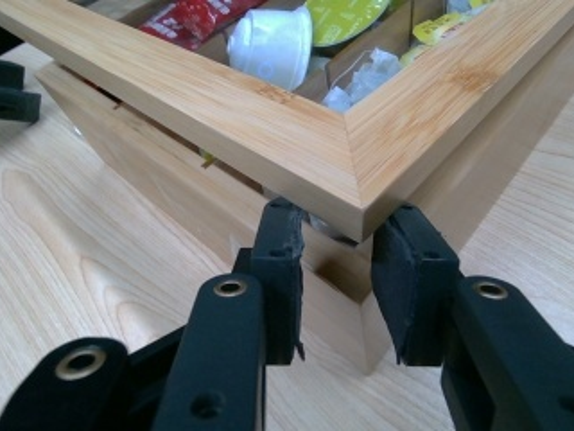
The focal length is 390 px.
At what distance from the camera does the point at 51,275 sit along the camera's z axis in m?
0.231

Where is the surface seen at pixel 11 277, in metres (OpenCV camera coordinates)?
(-0.161, 0.036, 0.236)

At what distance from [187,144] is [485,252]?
14.7cm

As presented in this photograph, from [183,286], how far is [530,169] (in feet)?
0.650

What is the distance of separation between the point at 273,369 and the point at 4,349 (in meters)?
0.144

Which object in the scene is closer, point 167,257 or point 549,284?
point 549,284

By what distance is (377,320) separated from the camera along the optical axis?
0.117 meters

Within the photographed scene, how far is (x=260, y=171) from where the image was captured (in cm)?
9.7

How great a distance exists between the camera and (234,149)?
0.100 m

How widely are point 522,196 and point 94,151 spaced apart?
0.284 m

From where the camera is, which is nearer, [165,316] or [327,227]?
[327,227]

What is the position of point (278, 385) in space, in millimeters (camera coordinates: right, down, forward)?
(-3, 73, 169)

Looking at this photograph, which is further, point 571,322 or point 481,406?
point 571,322

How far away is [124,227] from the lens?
242mm

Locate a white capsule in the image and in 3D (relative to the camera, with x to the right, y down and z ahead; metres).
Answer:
(273, 45), at (-0.006, -0.081, 0.186)

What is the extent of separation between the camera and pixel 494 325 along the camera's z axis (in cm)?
6.0

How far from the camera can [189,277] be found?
21.1 centimetres

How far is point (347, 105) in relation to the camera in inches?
6.49
